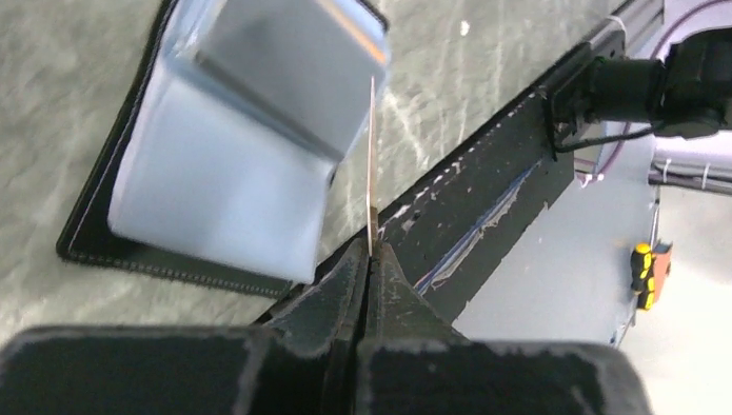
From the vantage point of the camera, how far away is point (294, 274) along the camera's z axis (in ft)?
0.693

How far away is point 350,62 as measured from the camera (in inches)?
8.44

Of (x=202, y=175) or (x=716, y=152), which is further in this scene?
(x=716, y=152)

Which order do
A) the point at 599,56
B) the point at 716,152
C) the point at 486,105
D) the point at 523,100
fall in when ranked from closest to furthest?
1. the point at 486,105
2. the point at 523,100
3. the point at 599,56
4. the point at 716,152

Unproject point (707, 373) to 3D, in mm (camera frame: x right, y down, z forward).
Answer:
(833, 405, 1060)

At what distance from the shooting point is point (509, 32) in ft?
1.121

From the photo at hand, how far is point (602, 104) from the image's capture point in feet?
1.423

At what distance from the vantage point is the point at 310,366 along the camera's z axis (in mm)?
42

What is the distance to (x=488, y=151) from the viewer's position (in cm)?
34.8

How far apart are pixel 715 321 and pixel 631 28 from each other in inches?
31.56

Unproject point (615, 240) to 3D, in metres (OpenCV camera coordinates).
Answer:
(0.364, 0.048, 0.640)

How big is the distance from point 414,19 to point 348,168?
9.9 cm

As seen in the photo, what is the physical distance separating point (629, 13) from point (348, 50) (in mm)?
477

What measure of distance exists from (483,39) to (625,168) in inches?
16.14

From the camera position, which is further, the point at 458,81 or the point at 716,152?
the point at 716,152

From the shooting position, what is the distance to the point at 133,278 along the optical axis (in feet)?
0.600

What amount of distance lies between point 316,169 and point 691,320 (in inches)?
45.53

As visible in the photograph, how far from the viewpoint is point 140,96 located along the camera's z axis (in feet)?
0.553

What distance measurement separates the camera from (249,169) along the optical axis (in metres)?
0.193

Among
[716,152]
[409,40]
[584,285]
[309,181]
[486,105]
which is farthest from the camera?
[716,152]

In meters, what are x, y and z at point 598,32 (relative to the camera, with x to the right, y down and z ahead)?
(0.251, -0.189, 0.468)

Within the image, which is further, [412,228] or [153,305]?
[412,228]

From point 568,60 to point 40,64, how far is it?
0.421m
